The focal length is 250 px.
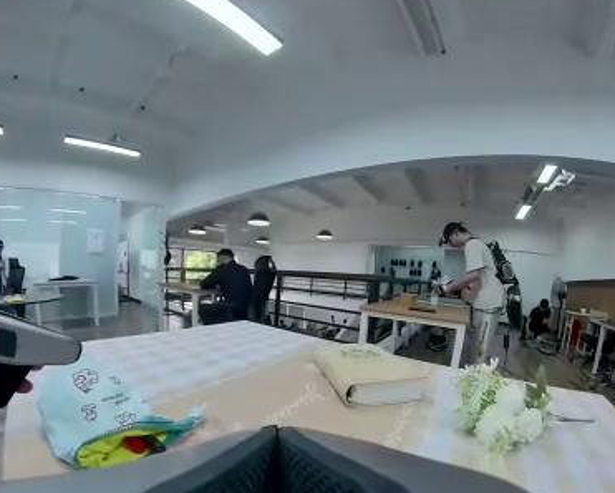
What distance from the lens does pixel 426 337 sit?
3729 mm

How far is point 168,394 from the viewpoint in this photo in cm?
32.4

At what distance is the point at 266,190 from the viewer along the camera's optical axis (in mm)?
3698

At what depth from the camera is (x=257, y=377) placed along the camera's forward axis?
0.44 meters

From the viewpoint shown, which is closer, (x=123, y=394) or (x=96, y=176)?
(x=123, y=394)

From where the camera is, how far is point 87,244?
148.16 inches

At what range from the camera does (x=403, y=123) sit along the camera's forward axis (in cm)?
261.0

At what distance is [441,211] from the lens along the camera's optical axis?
5.02 meters

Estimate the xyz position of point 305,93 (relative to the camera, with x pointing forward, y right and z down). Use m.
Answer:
(3.357, 0.012, -2.110)

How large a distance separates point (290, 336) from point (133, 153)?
453.7 cm

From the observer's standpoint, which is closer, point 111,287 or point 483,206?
point 111,287

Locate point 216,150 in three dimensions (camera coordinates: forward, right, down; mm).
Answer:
(4372, -1590, -1790)

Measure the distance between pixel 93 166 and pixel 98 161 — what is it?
14.0 centimetres

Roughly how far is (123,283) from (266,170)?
12.790 feet

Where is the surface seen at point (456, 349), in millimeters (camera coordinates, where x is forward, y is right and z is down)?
(1490, 1030, 643)

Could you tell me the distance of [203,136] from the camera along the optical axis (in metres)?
4.68

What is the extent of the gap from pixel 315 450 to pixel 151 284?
5364 millimetres

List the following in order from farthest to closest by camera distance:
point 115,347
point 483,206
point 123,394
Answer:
point 483,206
point 115,347
point 123,394

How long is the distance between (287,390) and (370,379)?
5.86 inches

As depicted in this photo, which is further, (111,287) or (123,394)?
(111,287)

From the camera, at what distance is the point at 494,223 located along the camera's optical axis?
4.54m

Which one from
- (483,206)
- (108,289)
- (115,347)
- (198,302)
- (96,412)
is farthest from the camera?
(483,206)

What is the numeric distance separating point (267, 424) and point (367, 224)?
18.070ft
